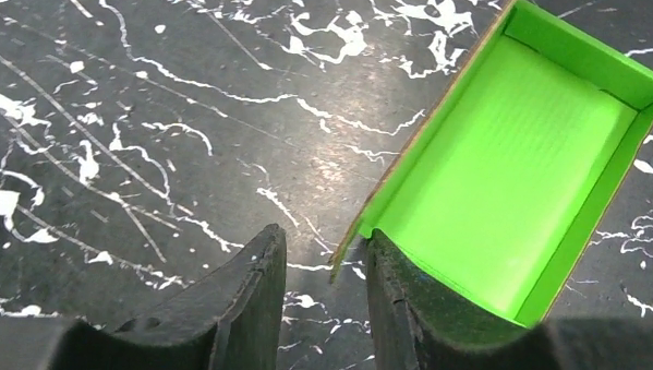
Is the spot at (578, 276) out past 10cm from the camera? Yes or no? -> yes
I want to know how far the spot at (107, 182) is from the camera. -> About 24.3cm.
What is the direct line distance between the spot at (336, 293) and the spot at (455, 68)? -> Just about 13.0cm.
